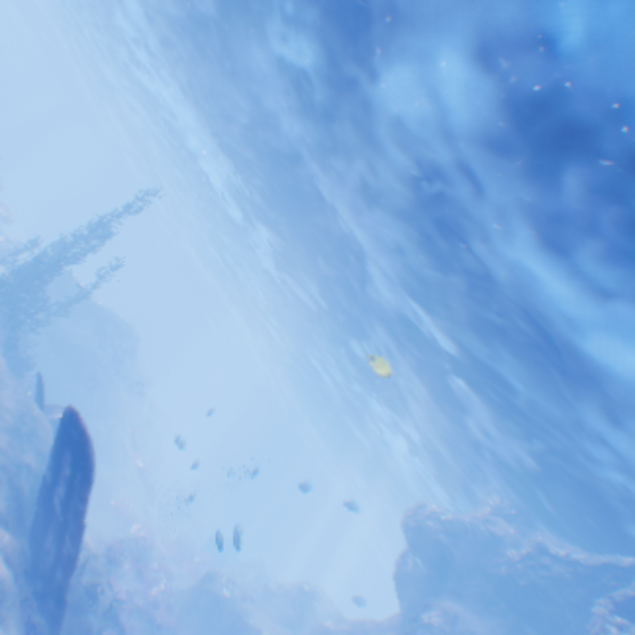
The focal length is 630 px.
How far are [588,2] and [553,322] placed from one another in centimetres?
711

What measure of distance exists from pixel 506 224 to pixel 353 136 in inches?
192

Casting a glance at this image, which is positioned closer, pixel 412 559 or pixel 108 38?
pixel 412 559

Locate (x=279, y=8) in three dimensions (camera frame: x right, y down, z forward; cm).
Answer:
(-97, -760, 1482)

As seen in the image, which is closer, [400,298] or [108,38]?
[400,298]

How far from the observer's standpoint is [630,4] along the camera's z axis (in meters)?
7.91

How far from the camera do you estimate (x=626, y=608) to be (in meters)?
16.2

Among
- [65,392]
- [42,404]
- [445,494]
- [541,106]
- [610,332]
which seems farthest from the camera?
[445,494]

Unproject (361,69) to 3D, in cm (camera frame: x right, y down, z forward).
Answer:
(90, -545, 1360)

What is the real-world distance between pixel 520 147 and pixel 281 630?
21.0m

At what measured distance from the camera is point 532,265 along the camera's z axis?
13.3 m

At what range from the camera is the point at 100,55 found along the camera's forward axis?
125ft

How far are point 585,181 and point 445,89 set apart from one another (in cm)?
298

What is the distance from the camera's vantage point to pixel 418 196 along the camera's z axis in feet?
50.0

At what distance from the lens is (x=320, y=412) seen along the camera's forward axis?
2023 inches

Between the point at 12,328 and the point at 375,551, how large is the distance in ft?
238

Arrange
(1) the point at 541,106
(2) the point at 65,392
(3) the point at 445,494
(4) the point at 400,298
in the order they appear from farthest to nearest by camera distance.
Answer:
(3) the point at 445,494 → (2) the point at 65,392 → (4) the point at 400,298 → (1) the point at 541,106

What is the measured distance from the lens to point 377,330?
2471 cm

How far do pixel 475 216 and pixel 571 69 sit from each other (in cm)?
475

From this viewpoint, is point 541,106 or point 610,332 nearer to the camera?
point 541,106

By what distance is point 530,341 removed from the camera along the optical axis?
15.4 metres

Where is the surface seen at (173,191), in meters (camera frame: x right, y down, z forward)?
(-11.29, -9.90, 46.84)

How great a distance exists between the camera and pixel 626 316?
11956mm
